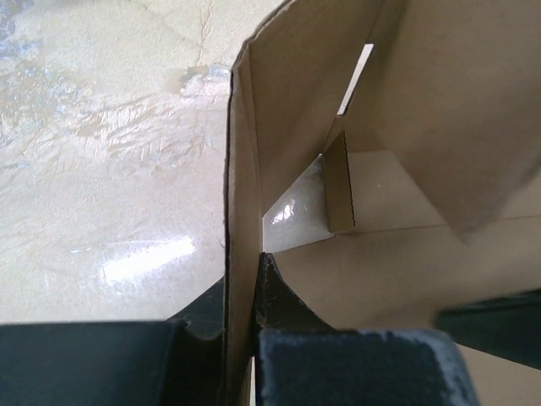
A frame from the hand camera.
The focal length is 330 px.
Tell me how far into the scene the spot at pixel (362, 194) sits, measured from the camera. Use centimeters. 23.6
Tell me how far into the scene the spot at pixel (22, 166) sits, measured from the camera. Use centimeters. 23.4
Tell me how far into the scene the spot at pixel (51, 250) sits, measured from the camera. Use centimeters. 22.4
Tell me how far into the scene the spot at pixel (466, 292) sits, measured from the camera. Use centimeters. 22.6
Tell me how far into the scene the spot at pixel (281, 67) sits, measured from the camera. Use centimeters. 10.4
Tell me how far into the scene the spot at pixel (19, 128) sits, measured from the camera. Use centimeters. 23.8
